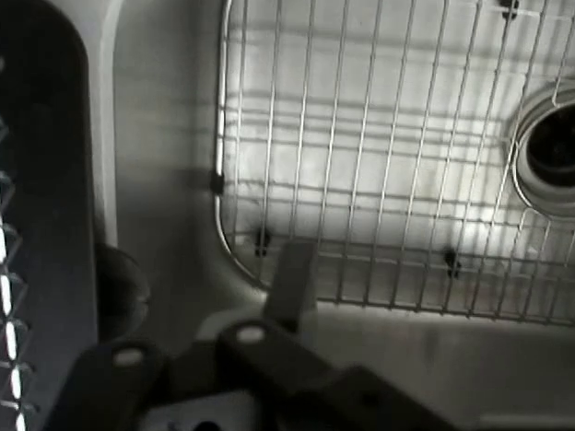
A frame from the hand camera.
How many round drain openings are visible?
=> Just one
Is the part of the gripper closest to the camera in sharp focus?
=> No, it's blurry
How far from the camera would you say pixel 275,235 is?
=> 65.4 centimetres
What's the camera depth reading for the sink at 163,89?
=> 47.8 centimetres
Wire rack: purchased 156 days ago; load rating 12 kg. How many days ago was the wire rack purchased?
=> 156 days ago
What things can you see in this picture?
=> A metal sink with a wire rack and a drain, part of a dark gripper, and a dark panel with looping wire along the left side.
